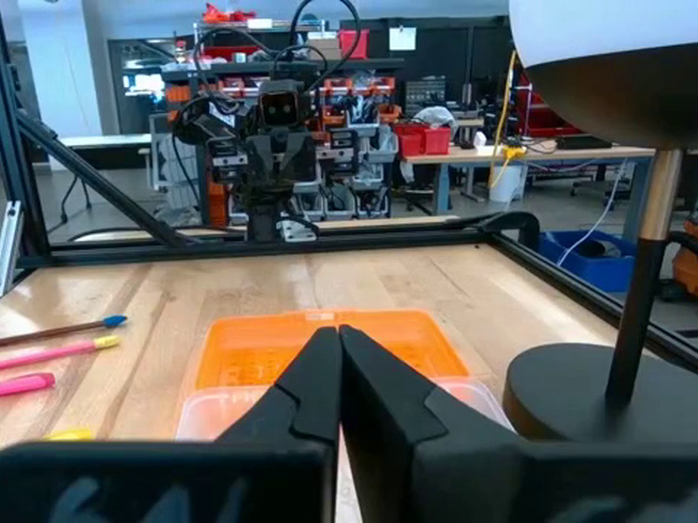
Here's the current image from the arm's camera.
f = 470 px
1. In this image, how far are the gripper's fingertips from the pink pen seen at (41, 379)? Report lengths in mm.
402 millimeters.
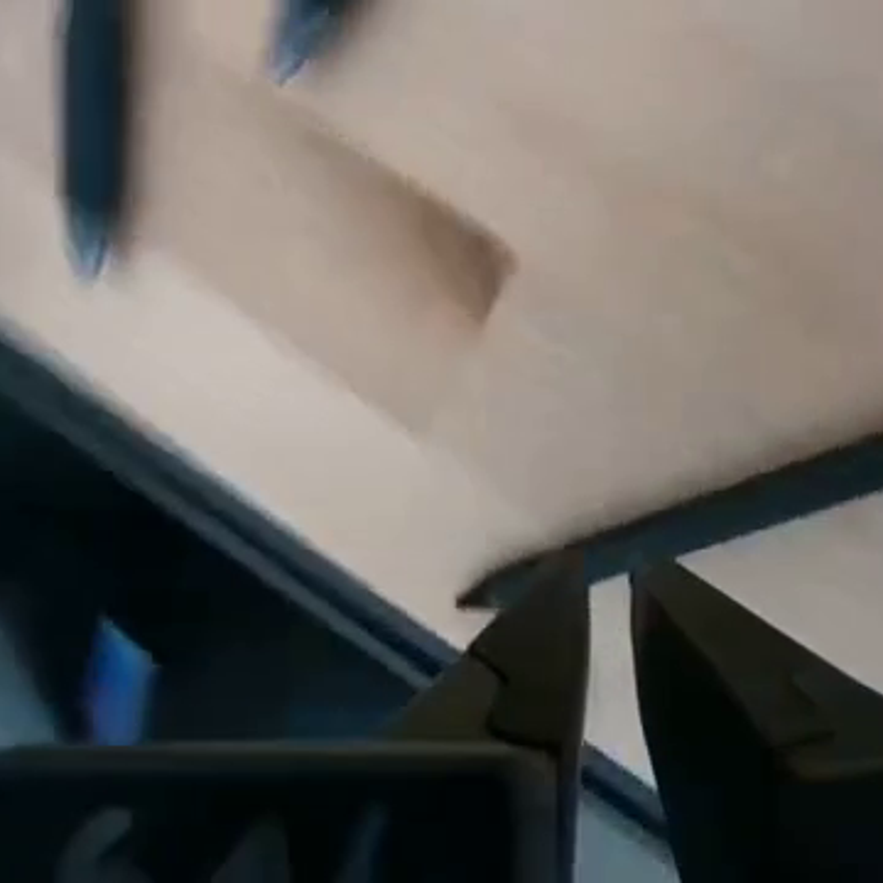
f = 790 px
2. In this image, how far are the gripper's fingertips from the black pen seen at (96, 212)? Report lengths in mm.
142 millimeters.
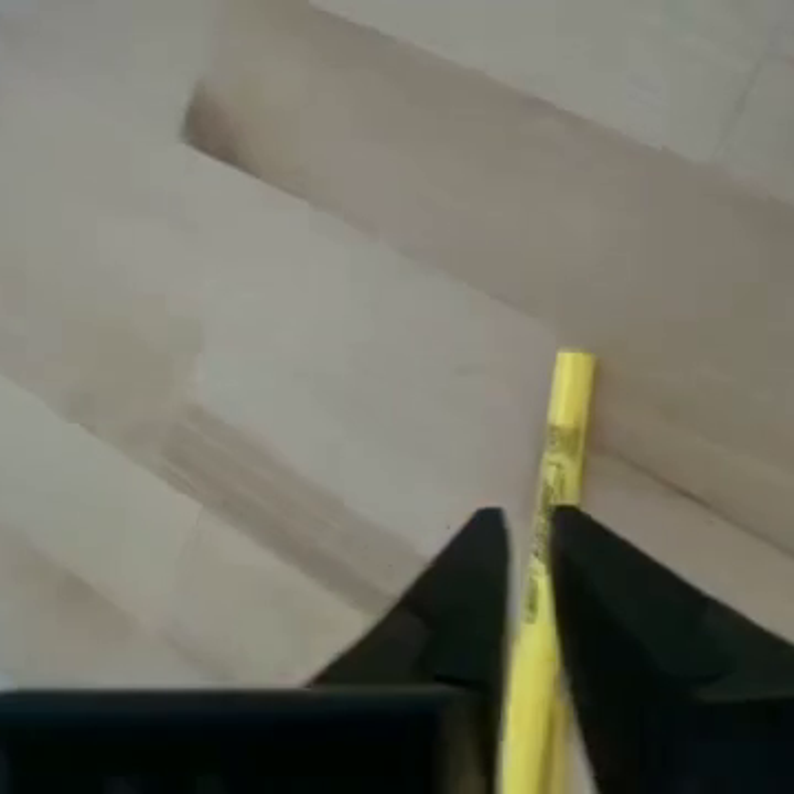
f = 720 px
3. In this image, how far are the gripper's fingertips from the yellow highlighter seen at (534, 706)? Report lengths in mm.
94 millimeters.
